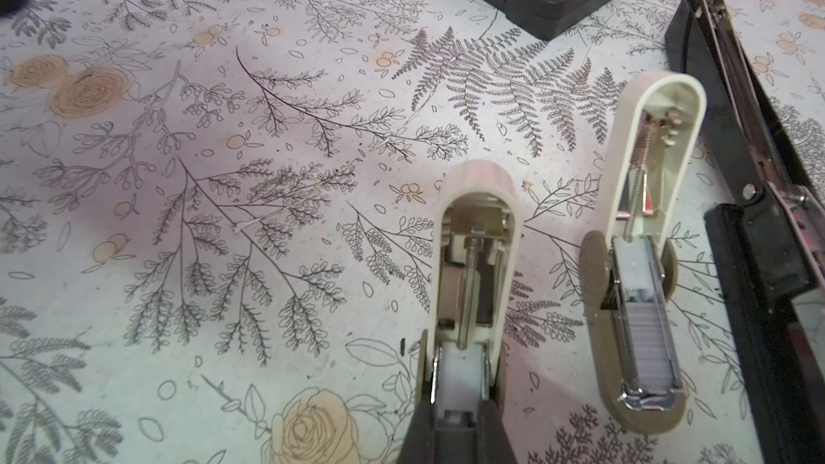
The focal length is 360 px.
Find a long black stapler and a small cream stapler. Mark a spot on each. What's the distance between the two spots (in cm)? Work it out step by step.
Long black stapler: pixel (823, 362), depth ≈ 11.7 cm
Small cream stapler: pixel (662, 102), depth ≈ 11.3 cm
Difference in the image plane ≈ 9.6 cm
Depth difference = 11.7 − 11.3 = 0.4 cm
Distance = √(difference in the image plane² + depth difference²) = √(9.6² + 0.4²) = 9.6 cm
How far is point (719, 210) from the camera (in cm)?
16.4
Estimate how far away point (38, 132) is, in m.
0.18
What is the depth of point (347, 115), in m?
0.20
